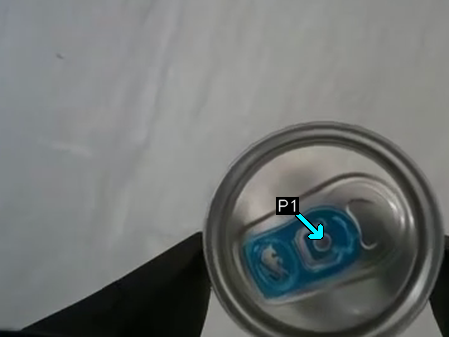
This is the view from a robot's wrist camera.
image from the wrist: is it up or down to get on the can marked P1 up
